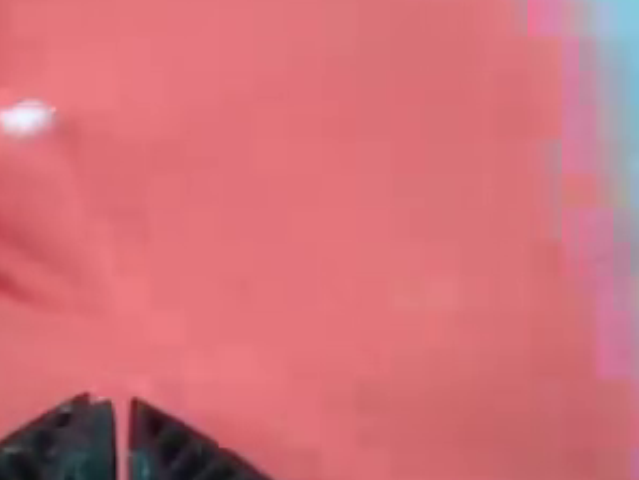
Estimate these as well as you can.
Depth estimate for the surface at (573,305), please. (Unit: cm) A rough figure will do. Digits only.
18

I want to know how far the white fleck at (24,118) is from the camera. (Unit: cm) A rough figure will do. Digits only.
15

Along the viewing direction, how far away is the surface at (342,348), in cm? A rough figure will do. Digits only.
18

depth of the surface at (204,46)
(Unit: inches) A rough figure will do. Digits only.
6

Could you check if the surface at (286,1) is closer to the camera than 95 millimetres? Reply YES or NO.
NO

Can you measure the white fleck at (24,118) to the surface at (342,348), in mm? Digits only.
68

